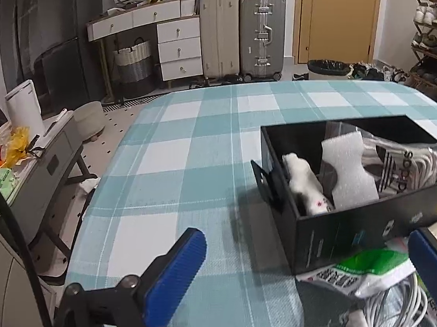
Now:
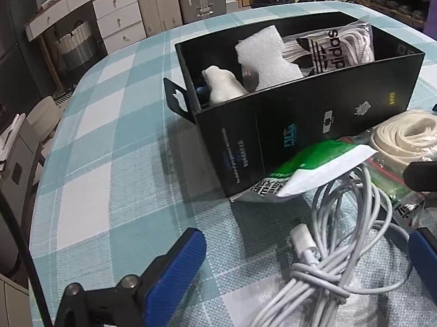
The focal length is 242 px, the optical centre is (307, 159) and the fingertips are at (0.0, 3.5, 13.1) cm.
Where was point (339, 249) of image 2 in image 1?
out of view
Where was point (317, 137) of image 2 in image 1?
[377, 238]
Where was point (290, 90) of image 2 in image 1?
[368, 208]
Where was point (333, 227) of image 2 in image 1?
[378, 312]
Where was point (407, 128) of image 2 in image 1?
out of view
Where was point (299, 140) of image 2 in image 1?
[363, 240]
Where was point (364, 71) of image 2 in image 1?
[424, 193]
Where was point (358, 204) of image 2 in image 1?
[403, 299]
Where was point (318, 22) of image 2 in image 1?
[391, 125]
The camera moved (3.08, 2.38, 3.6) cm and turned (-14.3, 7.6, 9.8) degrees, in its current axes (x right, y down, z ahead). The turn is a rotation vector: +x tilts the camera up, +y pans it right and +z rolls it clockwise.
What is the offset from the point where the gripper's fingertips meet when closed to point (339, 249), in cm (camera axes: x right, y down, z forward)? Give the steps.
In image 1: out of view, so can't triangulate
Depth by eye ≈ 10.7 cm
Right of the camera ≈ 1.5 cm
Down from the camera ≈ 4.2 cm
From the fingertips = (right, down, depth) - fingertips = (1.5, 4.2, 10.7) - (0.0, 3.5, 13.1) = (1.5, 0.7, -2.4) cm
Between the fingers? yes
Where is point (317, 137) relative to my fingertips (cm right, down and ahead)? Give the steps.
In image 1: (377, 238)
Lens distortion: too large to triangulate
Depth by eye ≈ 16.6 cm
Right of the camera = (x - centre x) × depth / focal length = (317 - 307) × 16.6 / 242 = 0.7 cm
Down from the camera = (y - centre y) × depth / focal length = (137 - 159) × 16.6 / 242 = -1.5 cm
From the fingertips = (right, down, depth) - fingertips = (0.7, -1.5, 16.6) - (0.0, 3.5, 13.1) = (0.7, -5.0, 3.5) cm
Between the fingers? no
